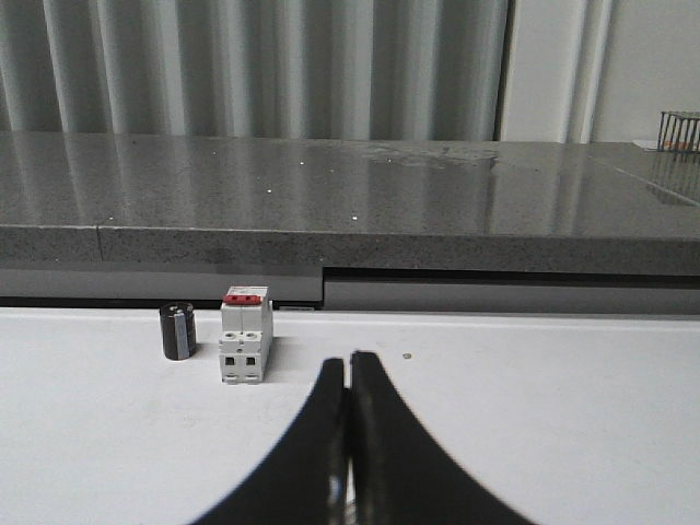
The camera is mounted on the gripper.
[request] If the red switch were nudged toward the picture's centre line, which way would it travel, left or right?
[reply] right
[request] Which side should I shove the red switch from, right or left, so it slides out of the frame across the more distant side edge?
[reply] left
